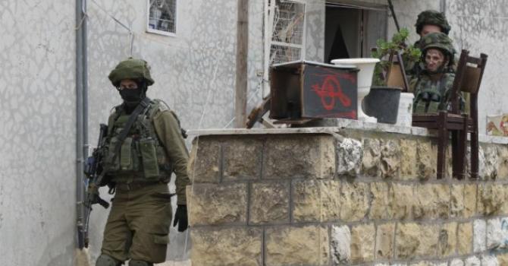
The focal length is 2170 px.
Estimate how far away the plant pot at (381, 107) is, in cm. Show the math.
Opposite edges: (362, 105), (399, 105)
Real size: about 23.2 cm
Apparent size = 399 - 362 = 37 px
Depth = focal length * real size / apparent size = 2170 * 23.2 / 37 = 1360.6 cm
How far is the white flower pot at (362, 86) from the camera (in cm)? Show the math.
Opposite edges: (361, 58), (361, 121)
Real size: about 37.3 cm
Apparent size = 121 - 58 = 63 px
Depth = focal length * real size / apparent size = 2170 * 37.3 / 63 = 1284.8 cm
